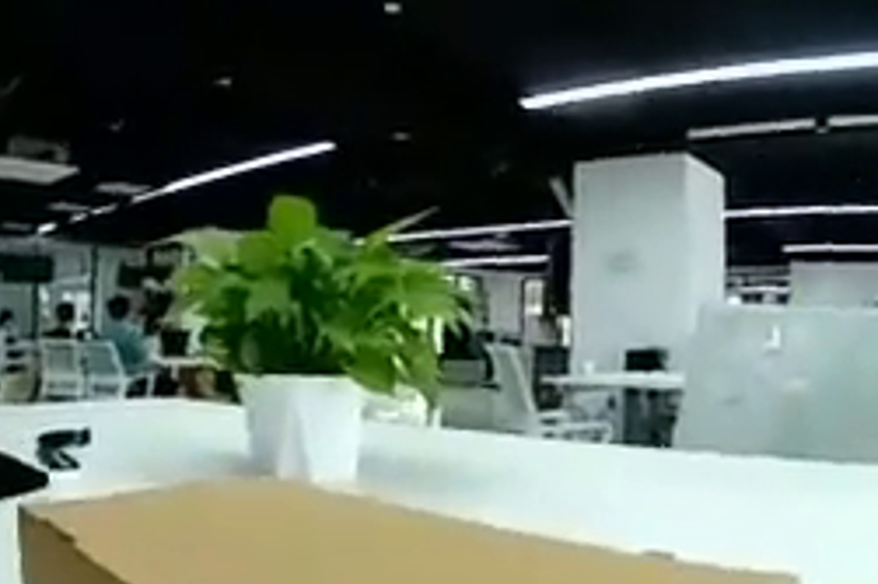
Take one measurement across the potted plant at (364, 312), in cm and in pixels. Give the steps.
Real size ≈ 27.6 cm
Edge pixels: (234, 373), (446, 274)
Size in the image = sqrt((446 - 234)^2 + (373 - 274)^2) = 234 px
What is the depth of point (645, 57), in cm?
379.2
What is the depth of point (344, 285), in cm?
81.1
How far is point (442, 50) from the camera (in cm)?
381.9
